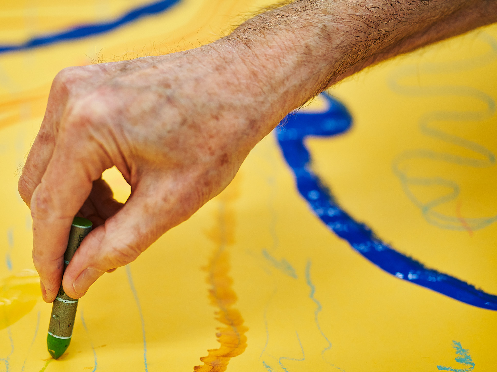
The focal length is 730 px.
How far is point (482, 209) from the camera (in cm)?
42.2
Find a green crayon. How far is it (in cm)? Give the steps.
Location: (64, 300)
Edges: (54, 357), (80, 217)
Size in the image = √((80 - 54)² + (357 - 217)²) = 142 px
Physical size ≈ 6.6 cm
Distance = focal length × physical size / size in the image = 730 × 6.6 / 142 = 33.9 cm
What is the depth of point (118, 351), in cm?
35.3
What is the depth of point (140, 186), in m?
0.313
